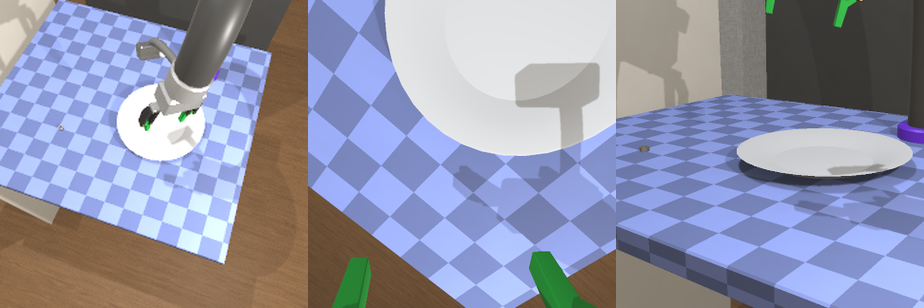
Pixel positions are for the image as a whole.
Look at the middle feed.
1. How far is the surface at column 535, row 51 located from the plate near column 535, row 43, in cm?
Approximately 0.6cm.
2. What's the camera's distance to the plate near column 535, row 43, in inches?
It's 10.2in away.
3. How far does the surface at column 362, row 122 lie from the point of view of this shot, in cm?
Looks like 29.7cm.
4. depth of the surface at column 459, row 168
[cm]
Approximately 30.9cm.
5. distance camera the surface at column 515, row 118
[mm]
276mm or so.
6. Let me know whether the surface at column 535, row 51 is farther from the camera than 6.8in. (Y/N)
Y
